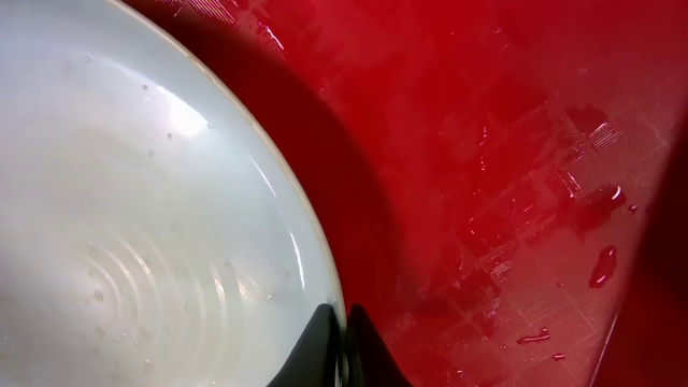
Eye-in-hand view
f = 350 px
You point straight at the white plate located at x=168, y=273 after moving 5 centimeters left and 1 centimeter up.
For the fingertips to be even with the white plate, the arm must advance 1 centimeter.
